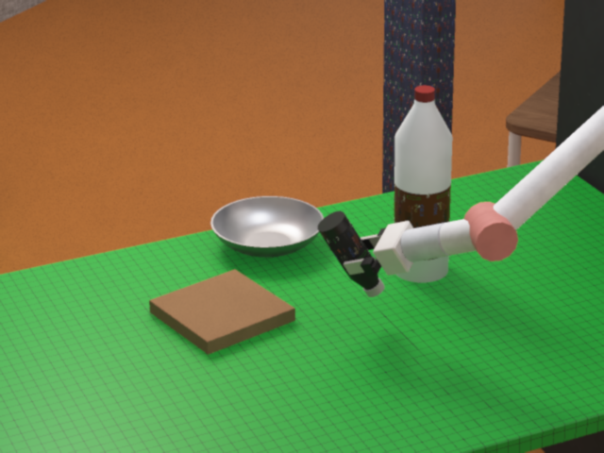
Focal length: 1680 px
The estimated depth of the box at 222,310 from the camera is 2.5 m.
Measured from the camera, the bowl at 266,226 is 2.8 m away.
Straight-line distance, the bowl at 266,226 to the bottle at 423,176: 0.4 m.
From the viewpoint of this photo, the bottle at 423,176 is 2.6 m away.
The distance between the lens and the point at 369,226 is 2.8 m.
Of the point at 221,200 and the point at 241,239, the one sitting further away is the point at 221,200.
The depth of the point at 154,214 is 4.3 m.
The z-distance from the camera to the point at 164,319 is 2.5 m.
